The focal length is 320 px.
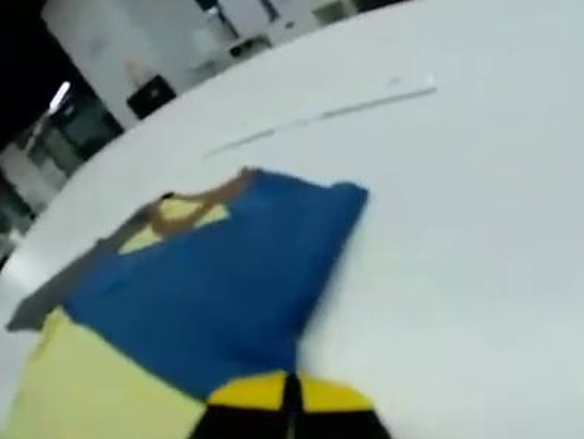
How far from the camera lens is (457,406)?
0.088 meters

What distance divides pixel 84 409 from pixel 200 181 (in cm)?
26.7

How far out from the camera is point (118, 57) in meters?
2.270

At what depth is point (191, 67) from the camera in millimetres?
2605

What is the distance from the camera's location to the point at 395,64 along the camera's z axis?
33.5 cm

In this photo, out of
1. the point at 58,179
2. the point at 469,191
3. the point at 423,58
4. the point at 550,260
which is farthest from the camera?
the point at 58,179

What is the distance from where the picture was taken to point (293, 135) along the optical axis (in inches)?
12.40

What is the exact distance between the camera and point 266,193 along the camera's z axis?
0.790 feet

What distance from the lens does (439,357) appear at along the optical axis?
0.106 metres

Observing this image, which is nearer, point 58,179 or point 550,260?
point 550,260

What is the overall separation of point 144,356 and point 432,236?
189 mm

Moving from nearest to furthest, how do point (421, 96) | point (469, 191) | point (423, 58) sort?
point (469, 191) → point (421, 96) → point (423, 58)

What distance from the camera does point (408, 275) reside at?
141 millimetres

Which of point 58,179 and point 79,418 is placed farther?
point 58,179

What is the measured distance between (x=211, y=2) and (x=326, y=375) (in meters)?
5.857

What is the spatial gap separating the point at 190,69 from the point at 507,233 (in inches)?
119.37

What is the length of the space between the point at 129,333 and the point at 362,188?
0.639 ft

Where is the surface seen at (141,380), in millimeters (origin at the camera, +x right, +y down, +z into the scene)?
(-96, 103, 165)

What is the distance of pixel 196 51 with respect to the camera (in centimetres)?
265.7

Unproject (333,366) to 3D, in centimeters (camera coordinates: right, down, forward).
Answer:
(1.9, 6.4, 12.6)

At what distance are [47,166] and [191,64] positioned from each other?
12.401 ft

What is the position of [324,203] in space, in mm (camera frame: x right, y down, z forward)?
(20, -10, 192)

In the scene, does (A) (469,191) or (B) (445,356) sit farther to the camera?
(A) (469,191)
